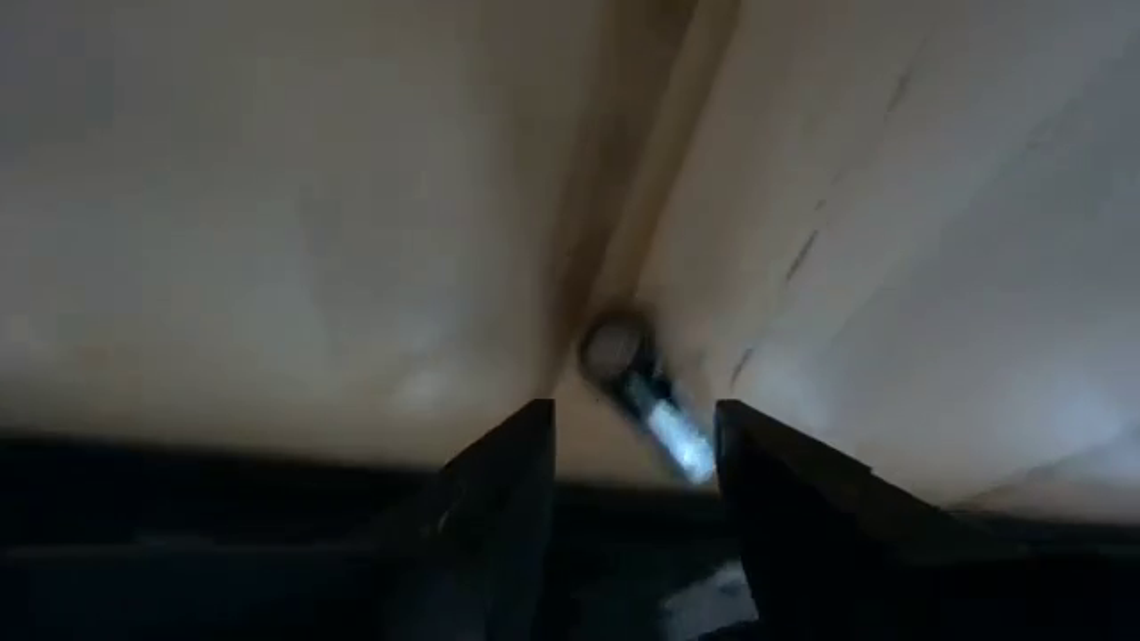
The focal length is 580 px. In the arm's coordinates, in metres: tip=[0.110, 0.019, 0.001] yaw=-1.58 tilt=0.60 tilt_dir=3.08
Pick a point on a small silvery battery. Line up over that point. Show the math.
Small silvery battery: at (645, 387)
Spot straight below the gripper: (629, 385)
Error right in the picture ≈ 0.003 m
Error up in the picture ≈ -0.001 m
Picture right, in the arm's axes = (cos(yaw), sin(yaw)) = (cos(-1.58), sin(-1.58)) = (-0.009, -1.000)
Picture up, in the arm's axes = (-sin(yaw), cos(yaw)) = (1.000, -0.009)
Move = error right * picture right + error up * picture up = 0.003 * (-0.009, -1.000) + (-0.001) * (1.000, -0.009) = (-0.001, -0.003) m
Target = tip + move = (0.110, 0.019) + (-0.001, -0.003) = (0.109, 0.016) m
Length of the move = sqrt((-0.001)^2 + (-0.003)^2) = 0.003 m
Lined up already (within 0.02 m)? 0.003 < 0.02, so yes
